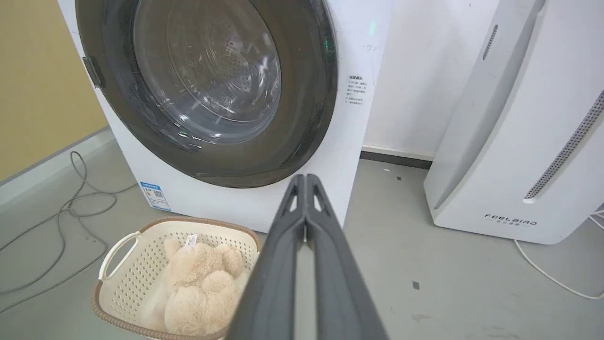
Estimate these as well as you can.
How far does the camera sit from the spot at (447, 26) in inches?

27.6

the camera and the spot at (523, 29) less than 8 inches apart? Reply YES or NO.

NO.

Which is farther from the spot the photo was taken from, the spot at (202, 19) or the spot at (543, 237)?

spot at (543, 237)

How far is the spot at (543, 237) from the spot at (132, 261) in inches?

43.3

Which is further into the scene, the spot at (132, 261) or the spot at (423, 187)?

spot at (423, 187)

